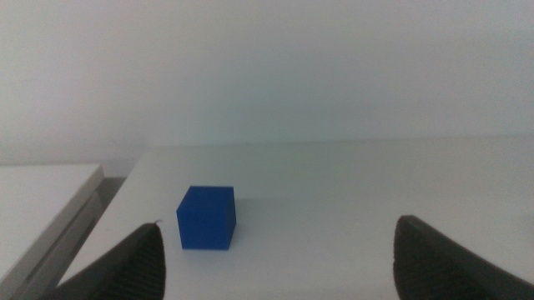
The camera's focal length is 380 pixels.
whats the distance gripper tips -> the blue cube
1: 16.9 cm
2: 28.0 cm
2: 28.0 cm
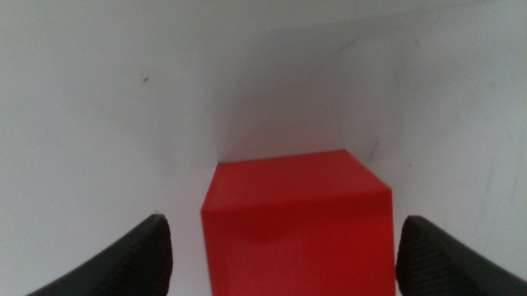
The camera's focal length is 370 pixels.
whats the distance gripper tips -> the red cube
1: 2.2 cm
2: 0.2 cm
3: 1.0 cm
4: 0.5 cm
1: 2.2 cm
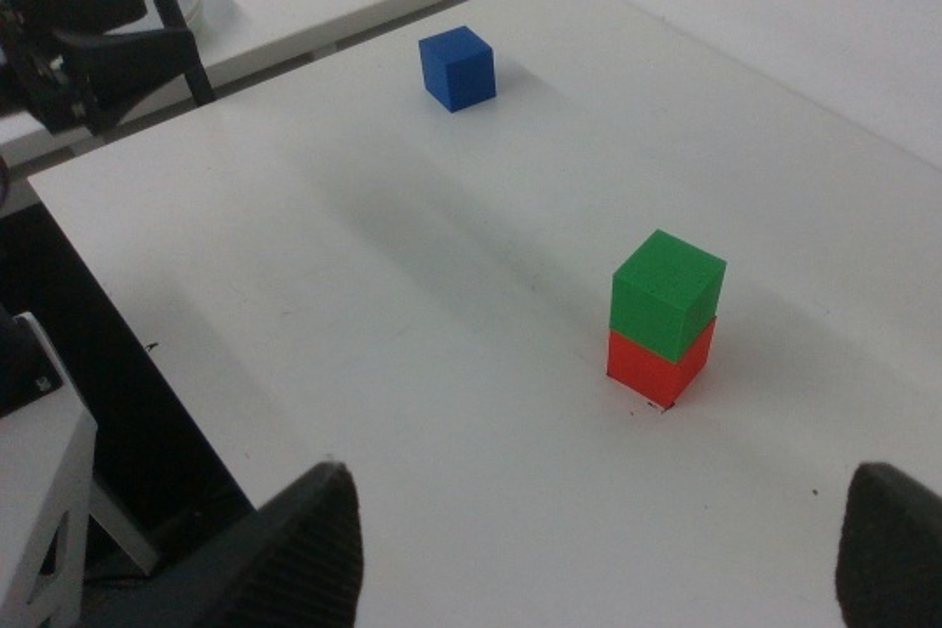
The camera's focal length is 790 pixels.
whats the distance gripper tips -> the dark stand near (105, 63)
1: 39.5 cm
2: 96.8 cm
3: 61.8 cm
4: 151.6 cm
1: 39.5 cm
